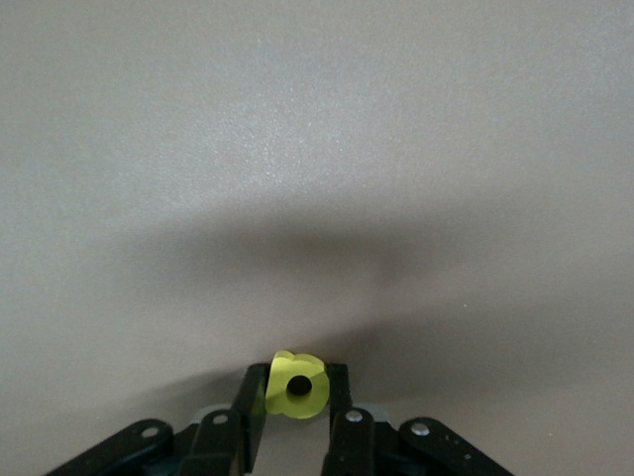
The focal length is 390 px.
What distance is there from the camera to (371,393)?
157 mm

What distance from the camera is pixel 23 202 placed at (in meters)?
0.144

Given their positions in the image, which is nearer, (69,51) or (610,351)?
(69,51)

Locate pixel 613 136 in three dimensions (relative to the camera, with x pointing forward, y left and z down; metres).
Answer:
(0.149, -0.115, -0.042)

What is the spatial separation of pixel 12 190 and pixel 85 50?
0.059m

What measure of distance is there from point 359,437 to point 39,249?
0.136 metres

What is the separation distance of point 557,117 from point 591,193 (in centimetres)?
3.4

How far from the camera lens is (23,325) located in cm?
14.9

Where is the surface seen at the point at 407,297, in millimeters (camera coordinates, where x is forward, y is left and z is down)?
(153, -35, 22)

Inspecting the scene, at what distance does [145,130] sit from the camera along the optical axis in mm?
143

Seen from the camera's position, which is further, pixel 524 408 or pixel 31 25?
pixel 524 408

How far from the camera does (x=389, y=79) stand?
14.4 centimetres

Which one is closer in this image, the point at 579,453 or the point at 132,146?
the point at 132,146

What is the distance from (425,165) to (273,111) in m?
0.061

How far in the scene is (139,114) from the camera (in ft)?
0.465

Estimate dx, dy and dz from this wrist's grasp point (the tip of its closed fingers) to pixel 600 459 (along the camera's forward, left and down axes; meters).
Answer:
(0.000, -0.131, 0.031)

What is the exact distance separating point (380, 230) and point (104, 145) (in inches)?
4.31

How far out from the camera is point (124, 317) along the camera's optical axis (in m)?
0.150

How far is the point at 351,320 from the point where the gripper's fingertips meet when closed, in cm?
4.0

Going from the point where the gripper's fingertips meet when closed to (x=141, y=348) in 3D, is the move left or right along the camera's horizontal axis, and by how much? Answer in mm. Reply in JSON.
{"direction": "left", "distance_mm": 61}

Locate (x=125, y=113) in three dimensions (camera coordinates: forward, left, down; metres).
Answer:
(0.142, 0.072, -0.048)

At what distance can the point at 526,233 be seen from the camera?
15.2cm

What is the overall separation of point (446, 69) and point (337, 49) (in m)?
0.042

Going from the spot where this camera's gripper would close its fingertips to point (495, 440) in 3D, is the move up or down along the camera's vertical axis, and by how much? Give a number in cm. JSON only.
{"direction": "down", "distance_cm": 2.2}

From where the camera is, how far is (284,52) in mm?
141
